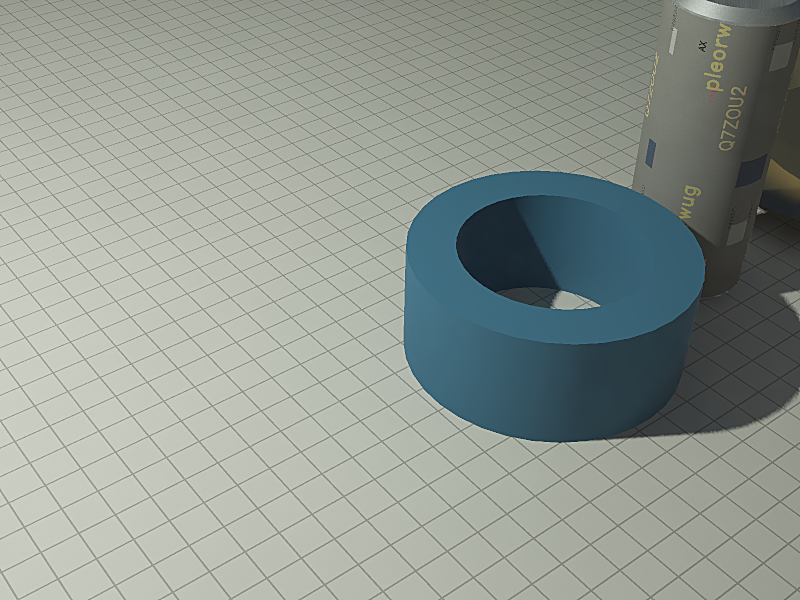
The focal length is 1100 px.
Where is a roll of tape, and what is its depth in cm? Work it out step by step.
Pixel: (541, 349)
Edges: (404, 297), (695, 315)
Size in pixels = sqrt((695 - 404)**2 + (315 - 297)**2) = 292 px
Real size ~ 10.9 cm
Depth = focal length * real size / size in pixels = 1100 * 10.9 / 292 = 41.1 cm
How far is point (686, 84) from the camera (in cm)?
41.8
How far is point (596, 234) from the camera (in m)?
0.458
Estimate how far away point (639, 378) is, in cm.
40.0
